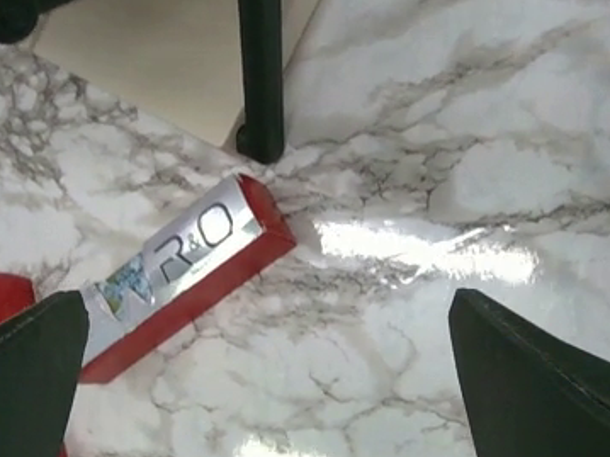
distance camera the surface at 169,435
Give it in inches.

approx. 18.0 inches

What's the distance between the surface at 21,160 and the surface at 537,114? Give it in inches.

approx. 16.9 inches

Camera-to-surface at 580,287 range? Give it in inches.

approx. 13.7 inches

